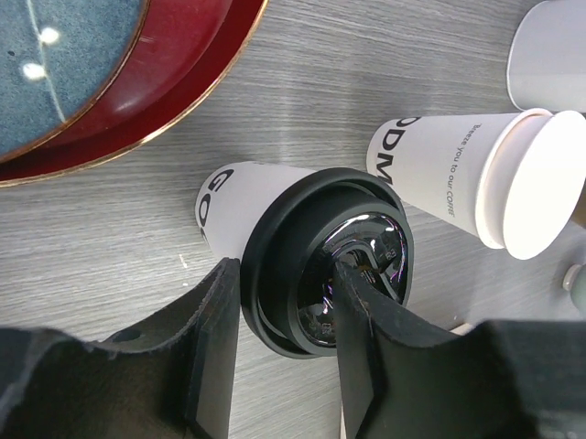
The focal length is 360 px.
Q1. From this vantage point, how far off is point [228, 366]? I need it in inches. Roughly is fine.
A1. approximately 4 in

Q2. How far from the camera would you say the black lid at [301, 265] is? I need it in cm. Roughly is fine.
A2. approximately 13 cm

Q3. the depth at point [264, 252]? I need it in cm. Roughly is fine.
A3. approximately 13 cm

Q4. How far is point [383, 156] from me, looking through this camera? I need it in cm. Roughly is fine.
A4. approximately 28 cm

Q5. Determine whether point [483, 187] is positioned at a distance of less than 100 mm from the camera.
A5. no

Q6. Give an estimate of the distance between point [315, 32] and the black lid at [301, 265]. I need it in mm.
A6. approximately 181 mm

